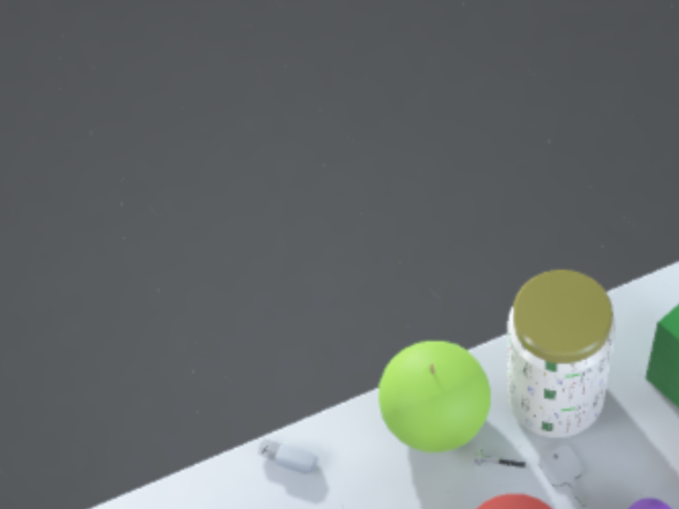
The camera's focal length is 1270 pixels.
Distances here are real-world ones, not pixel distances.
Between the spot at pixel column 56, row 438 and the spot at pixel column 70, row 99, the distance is 26.2 in.
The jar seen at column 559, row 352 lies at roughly 33.4 in from the camera.
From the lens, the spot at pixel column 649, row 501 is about 34.7 in away.
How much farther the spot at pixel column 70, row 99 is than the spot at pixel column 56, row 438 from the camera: 14.6 in.
